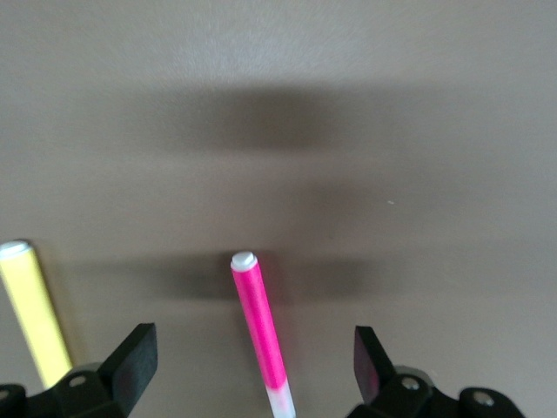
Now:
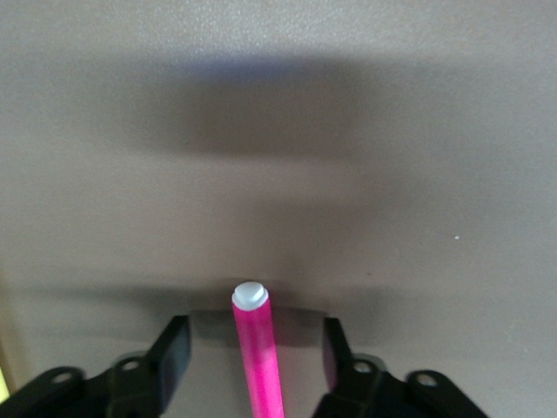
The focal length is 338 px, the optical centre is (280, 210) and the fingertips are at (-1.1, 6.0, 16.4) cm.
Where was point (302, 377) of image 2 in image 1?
[293, 323]
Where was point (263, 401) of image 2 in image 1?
[264, 346]
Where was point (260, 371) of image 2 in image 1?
[259, 321]
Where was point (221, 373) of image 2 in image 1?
[227, 324]
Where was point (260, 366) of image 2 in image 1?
[259, 317]
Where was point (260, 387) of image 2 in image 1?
[260, 334]
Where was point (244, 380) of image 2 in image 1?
[247, 330]
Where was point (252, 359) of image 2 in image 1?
[251, 311]
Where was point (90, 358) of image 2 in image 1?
[121, 317]
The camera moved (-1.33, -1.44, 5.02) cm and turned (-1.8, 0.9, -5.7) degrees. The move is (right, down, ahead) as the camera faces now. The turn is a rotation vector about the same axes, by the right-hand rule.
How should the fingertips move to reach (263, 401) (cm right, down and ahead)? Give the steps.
In image 1: (264, 346)
Lens distortion: small
Without the rotation = (264, 346) rotated by (1.8, -0.9, 5.7) degrees = (246, 331)
Disparity in y = 331 - 401 = -70 px
Pixels from centre = 331 - 210 = 121 px
Depth = (focal length × move down - pixels from centre × move ahead) / disparity = (338 × (-1.44) - 121 × 5.02) / (-70) = (-486.72 - 607.42) / (-70) = -1094.14 / (-70) = 15.6 cm
Right of the camera = (x - centre x) × depth / focal length = (263 - 280) × 15.6 / 338 = -0.8 cm
Down from the camera = (y - centre y) × depth / focal length = (401 - 210) × 15.6 / 338 = 8.8 cm
Offset = (right, down, depth) - fingertips = (-0.8, 8.8, 15.6) - (-1.1, 6.0, 16.4) = (0.3, 2.8, -0.8) cm
Is that point where the fingertips would close? no
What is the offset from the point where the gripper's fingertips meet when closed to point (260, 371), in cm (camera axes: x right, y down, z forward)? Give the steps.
In image 1: (259, 321)
Lens distortion: small
Without the rotation = (259, 321) rotated by (1.8, -0.9, 5.7) degrees = (244, 307)
Disparity in y = 307 - 371 = -64 px
Pixels from centre = 307 - 210 = 97 px
Depth = (focal length × move down - pixels from centre × move ahead) / disparity = (338 × (-1.44) - 97 × 5.02) / (-64) = (-486.72 - 486.94) / (-64) = -973.66 / (-64) = 15.2 cm
Right of the camera = (x - centre x) × depth / focal length = (260 - 280) × 15.2 / 338 = -0.9 cm
Down from the camera = (y - centre y) × depth / focal length = (371 - 210) × 15.2 / 338 = 7.2 cm
Offset = (right, down, depth) - fingertips = (-0.9, 7.2, 15.2) - (-1.1, 6.0, 16.4) = (0.2, 1.2, -1.2) cm
Is that point where the fingertips would close? maybe
